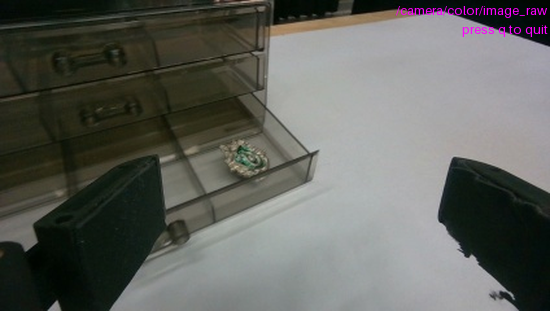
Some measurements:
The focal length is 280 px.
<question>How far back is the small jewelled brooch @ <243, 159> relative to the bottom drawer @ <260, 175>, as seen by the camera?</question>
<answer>3.6 centimeters</answer>
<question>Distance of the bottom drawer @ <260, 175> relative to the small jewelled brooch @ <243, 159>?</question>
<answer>4.0 centimeters</answer>
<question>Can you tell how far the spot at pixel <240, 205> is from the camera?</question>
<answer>18.6 centimeters</answer>
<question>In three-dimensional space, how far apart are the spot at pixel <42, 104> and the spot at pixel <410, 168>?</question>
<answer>25.9 centimeters</answer>
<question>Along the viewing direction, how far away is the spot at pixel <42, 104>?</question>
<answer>15.8 centimeters</answer>
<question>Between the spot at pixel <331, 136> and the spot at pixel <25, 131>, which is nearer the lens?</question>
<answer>The spot at pixel <25, 131></answer>
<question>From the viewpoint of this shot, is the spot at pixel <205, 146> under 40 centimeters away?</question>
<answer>Yes</answer>
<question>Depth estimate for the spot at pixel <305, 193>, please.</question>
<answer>20.7 centimeters</answer>
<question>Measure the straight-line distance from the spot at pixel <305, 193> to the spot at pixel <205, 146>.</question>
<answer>9.2 centimeters</answer>
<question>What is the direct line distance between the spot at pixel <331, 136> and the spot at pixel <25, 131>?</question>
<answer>21.9 centimeters</answer>
